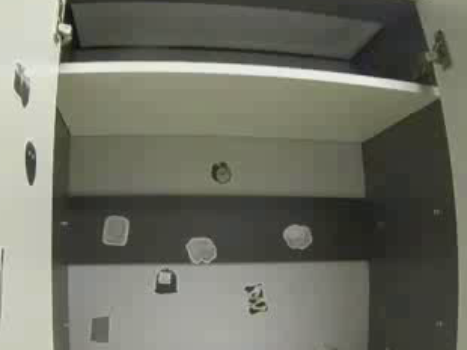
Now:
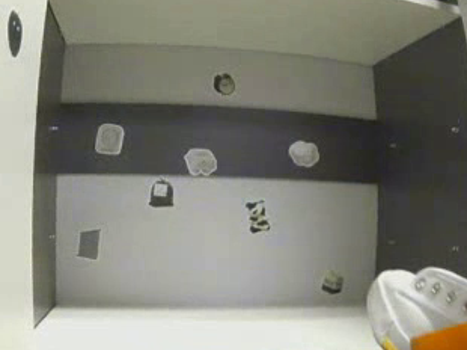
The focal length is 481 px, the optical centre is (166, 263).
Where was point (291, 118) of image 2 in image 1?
[285, 202]
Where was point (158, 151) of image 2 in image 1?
[162, 241]
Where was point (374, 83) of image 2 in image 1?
[362, 162]
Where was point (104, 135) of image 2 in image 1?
[111, 226]
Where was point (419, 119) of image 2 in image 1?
[405, 198]
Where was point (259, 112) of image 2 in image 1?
[255, 198]
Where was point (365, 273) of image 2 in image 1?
[358, 345]
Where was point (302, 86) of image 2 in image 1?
[294, 170]
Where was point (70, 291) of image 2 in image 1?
out of view
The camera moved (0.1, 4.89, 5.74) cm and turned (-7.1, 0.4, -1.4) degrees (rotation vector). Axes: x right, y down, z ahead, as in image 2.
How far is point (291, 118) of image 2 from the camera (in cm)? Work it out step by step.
Match in image 1: (285, 202)
Lens distortion: too large to triangulate
Depth ≈ 69.4 cm
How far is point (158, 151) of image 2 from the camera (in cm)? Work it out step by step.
Match in image 1: (162, 241)
Lens distortion: too large to triangulate
Depth ≈ 68.9 cm
